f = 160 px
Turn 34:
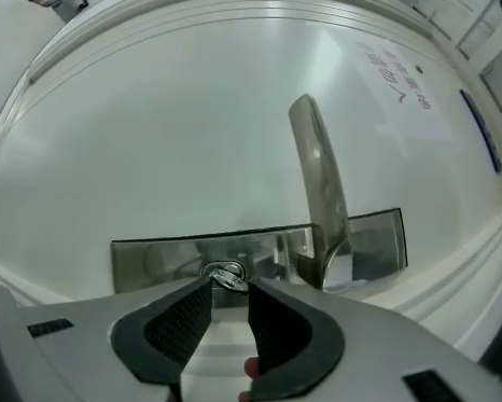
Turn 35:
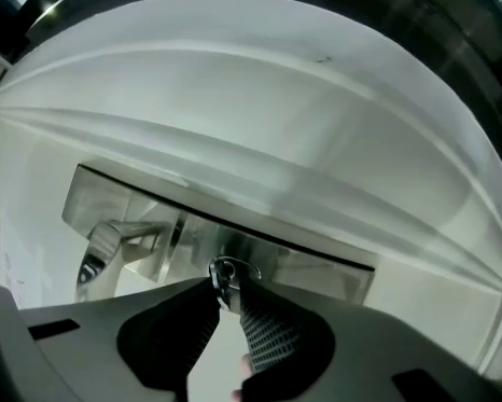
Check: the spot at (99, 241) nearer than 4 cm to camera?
no
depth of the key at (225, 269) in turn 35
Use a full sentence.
The key at (225, 269) in turn 35 sits 12.5 cm from the camera.
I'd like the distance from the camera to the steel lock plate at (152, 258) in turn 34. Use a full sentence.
Measured from the camera, the steel lock plate at (152, 258) in turn 34 is 13.6 cm away.
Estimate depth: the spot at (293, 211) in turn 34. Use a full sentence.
The spot at (293, 211) in turn 34 sits 15.8 cm from the camera.
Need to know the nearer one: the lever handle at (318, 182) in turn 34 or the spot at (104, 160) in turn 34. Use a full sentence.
Out of the lever handle at (318, 182) in turn 34 and the spot at (104, 160) in turn 34, closest to the camera is the lever handle at (318, 182) in turn 34.
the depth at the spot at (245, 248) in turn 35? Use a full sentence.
The z-distance from the camera to the spot at (245, 248) in turn 35 is 11.9 cm.
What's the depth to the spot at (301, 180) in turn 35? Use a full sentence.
The spot at (301, 180) in turn 35 appears at a camera distance of 10.3 cm.
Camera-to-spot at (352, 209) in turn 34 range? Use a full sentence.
The camera depth at the spot at (352, 209) in turn 34 is 16.1 cm.
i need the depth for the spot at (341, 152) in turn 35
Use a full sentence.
The spot at (341, 152) in turn 35 has a depth from the camera of 10.0 cm.
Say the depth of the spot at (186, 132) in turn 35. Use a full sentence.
The range from the camera to the spot at (186, 132) in turn 35 is 10.0 cm.
